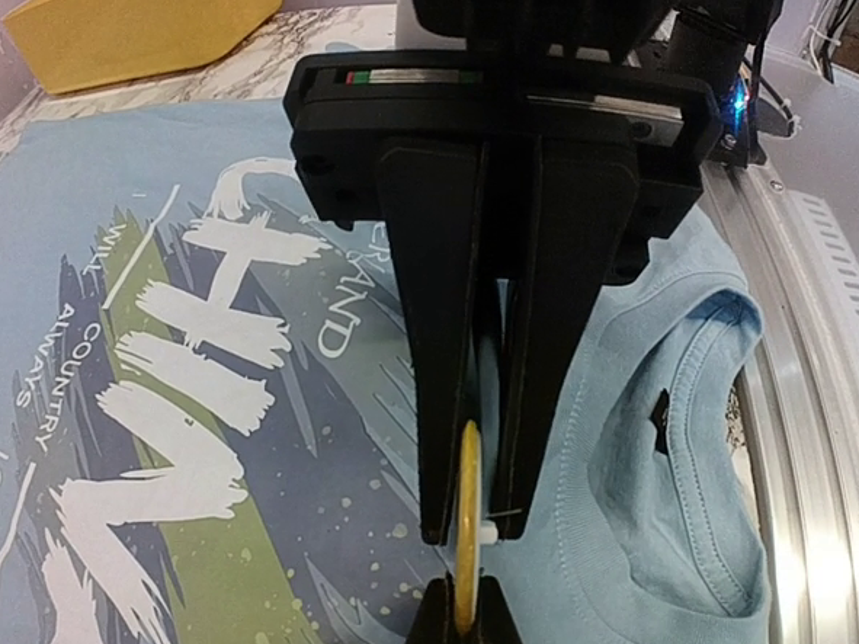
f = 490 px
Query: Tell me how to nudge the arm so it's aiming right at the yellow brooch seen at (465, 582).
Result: In the plane at right angles to the fingers, the tool must move to align with the yellow brooch seen at (465, 582) by 0 millimetres right and 16 millimetres up.
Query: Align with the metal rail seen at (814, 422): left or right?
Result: With respect to the fingers, the metal rail seen at (814, 422) is located on the right.
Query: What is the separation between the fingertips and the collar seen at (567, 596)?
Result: From the fingertips, the distance to the collar seen at (567, 596) comes to 77 millimetres.
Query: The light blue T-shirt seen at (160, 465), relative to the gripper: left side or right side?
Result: With respect to the fingers, the light blue T-shirt seen at (160, 465) is located on the left.
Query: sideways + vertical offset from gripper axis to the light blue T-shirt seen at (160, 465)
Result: To line the gripper up with the light blue T-shirt seen at (160, 465) in its own frame, it should move 126 millimetres left and 32 millimetres down.
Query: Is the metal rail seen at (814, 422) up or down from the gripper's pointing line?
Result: In gripper coordinates, the vertical direction toward the metal rail seen at (814, 422) is down.
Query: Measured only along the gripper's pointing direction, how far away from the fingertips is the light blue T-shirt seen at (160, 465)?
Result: The approach depth from the fingertips to the light blue T-shirt seen at (160, 465) is about 75 millimetres.
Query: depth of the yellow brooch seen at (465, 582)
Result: The photo places the yellow brooch seen at (465, 582) at a depth of 80 millimetres.
